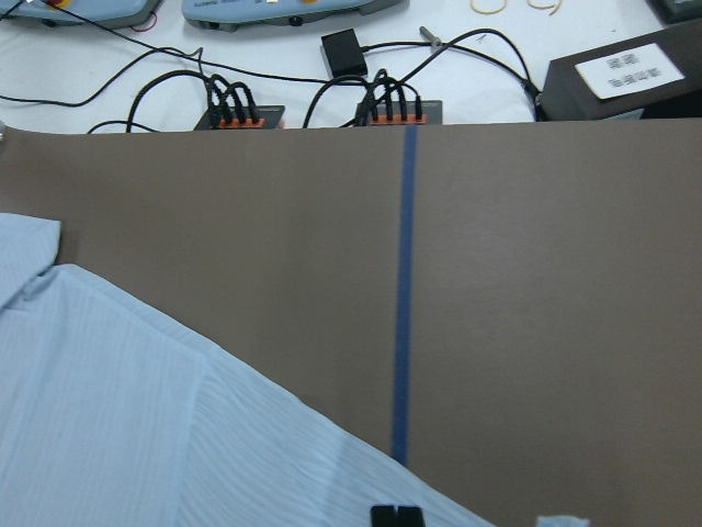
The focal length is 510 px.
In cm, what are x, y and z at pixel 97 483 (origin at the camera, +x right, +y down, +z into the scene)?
(-16.4, 14.2, 32.5)

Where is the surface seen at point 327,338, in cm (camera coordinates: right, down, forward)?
(-1.7, 5.3, 35.0)

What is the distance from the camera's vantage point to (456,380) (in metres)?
0.326

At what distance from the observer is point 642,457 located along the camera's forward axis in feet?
0.956

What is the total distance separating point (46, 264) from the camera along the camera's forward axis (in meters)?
0.410

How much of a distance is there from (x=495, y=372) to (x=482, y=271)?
7.2 centimetres

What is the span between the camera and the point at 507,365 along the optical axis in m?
0.326

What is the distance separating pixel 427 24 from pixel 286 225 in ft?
1.269

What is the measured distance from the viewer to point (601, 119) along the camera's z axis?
0.463 meters

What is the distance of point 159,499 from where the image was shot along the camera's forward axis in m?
0.315

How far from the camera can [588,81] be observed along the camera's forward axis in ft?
1.561

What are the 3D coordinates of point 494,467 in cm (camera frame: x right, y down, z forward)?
(8.4, 12.1, 30.0)

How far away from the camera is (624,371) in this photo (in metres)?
0.315

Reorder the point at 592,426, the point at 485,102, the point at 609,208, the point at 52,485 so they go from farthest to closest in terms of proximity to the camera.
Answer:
the point at 485,102, the point at 609,208, the point at 52,485, the point at 592,426

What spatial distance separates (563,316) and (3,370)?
1.311ft

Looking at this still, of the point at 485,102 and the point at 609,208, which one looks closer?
the point at 609,208

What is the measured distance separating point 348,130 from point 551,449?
0.288 m

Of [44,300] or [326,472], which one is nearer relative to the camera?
[326,472]

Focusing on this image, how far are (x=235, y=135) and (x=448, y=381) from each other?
279mm

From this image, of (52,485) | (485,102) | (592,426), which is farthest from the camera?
(485,102)

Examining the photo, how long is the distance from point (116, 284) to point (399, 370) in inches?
8.98

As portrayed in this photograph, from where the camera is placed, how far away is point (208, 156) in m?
0.442

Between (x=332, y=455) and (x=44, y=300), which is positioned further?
(x=44, y=300)
